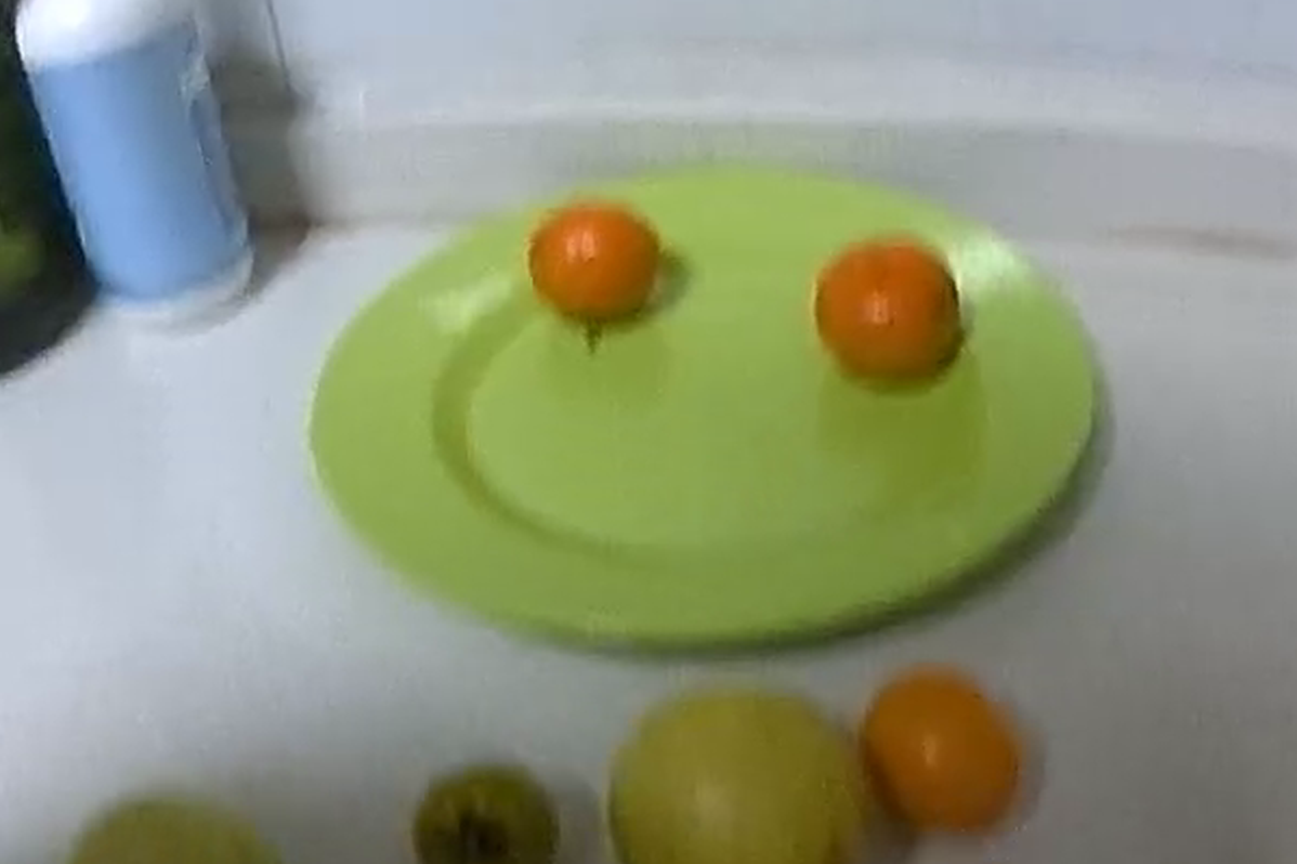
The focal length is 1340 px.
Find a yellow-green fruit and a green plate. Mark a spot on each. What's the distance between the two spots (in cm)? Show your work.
Yellow-green fruit: at (739, 789), depth: about 23.7 cm
Green plate: at (680, 477), depth: about 36.4 cm
Gap in the image plane: about 6.3 cm
Depth gap = 36.4 - 23.7 = 12.7 cm
Total distance = sqrt(gap in the image plane^2 + depth gap^2) = sqrt(6.3^2 + 12.7^2) = 14.2 cm
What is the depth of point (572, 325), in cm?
42.2
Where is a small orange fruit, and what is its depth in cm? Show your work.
Position in the image: (945, 761)
Opposite edges: (879, 692), (1002, 814)
Size in the image = sqrt((1002 - 879)^2 + (814 - 692)^2) = 173 px
Physical size: about 3.6 cm
Distance = focal length * physical size / size in the image = 1340 * 3.6 / 173 = 27.9 cm
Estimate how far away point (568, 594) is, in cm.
31.7
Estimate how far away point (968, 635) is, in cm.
31.6
